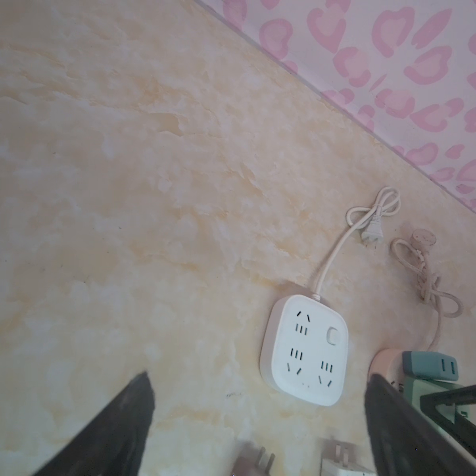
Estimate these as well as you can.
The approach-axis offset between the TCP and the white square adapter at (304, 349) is 14.6 cm.
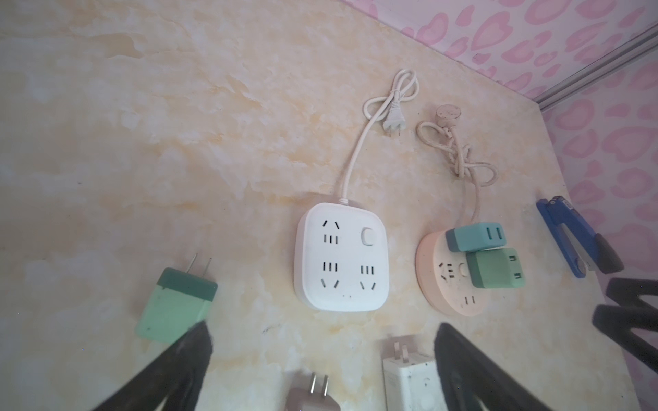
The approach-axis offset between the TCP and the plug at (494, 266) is 14.3 cm.
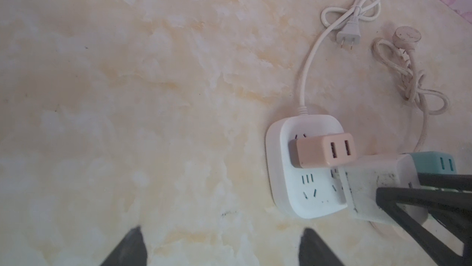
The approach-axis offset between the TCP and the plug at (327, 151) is 11.4 cm.
